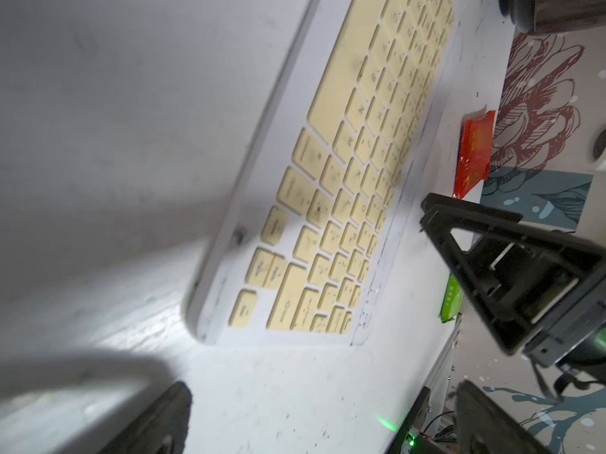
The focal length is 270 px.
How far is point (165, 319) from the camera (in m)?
0.090
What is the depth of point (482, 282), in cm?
16.1
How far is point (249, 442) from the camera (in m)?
0.136
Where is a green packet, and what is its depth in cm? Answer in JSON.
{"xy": [445, 313], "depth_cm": 41.4}
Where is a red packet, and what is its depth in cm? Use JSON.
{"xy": [478, 129], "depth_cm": 31.2}
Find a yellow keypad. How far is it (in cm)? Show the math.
Position in the image: (242, 312)
Endpoints: (236, 327), (250, 291)
Size in pixels = sqrt((250 - 236)^2 + (327 - 291)^2) = 39 px
True size: about 1.5 cm
Distance = focal length * true size / size in pixels = 270 * 1.5 / 39 = 10.4 cm
